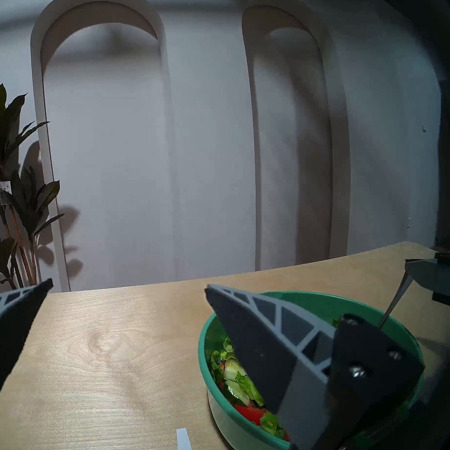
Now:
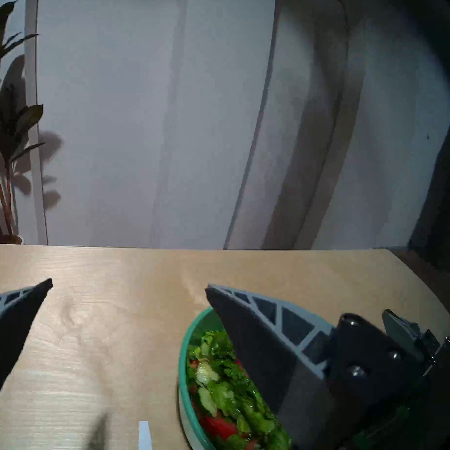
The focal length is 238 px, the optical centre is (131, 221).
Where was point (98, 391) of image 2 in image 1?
[130, 405]
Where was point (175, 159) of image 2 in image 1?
[186, 211]
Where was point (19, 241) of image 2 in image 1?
hidden
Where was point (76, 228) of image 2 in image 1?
hidden
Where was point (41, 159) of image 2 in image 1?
[62, 231]
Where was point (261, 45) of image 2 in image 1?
[241, 95]
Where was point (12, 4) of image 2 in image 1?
[22, 97]
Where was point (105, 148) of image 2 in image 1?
[119, 213]
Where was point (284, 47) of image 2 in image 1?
[264, 91]
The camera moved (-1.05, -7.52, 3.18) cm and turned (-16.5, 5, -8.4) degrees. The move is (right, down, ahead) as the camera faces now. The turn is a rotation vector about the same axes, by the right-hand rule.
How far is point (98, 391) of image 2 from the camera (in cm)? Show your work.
Match in image 1: (130, 405)
Lens distortion: too large to triangulate
Estimated depth ≈ 26.3 cm
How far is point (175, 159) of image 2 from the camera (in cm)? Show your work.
Match in image 1: (186, 211)
Lens distortion: small
Without the rotation = (186, 211) rotated by (16.5, -5, 8.4) degrees = (173, 148)
Disparity in y = 148 − 159 = -11 px
Pixels from centre = 148 − 221 = -73 px
Depth = (focal length × move down − pixels from centre × move ahead) ÷ disparity = (238 × (-7.52) − (-73) × 3.18) ÷ (-11) = (-1789.76 − (-232.14)) ÷ (-11) = -1557.62 ÷ (-11) = 141.6 cm
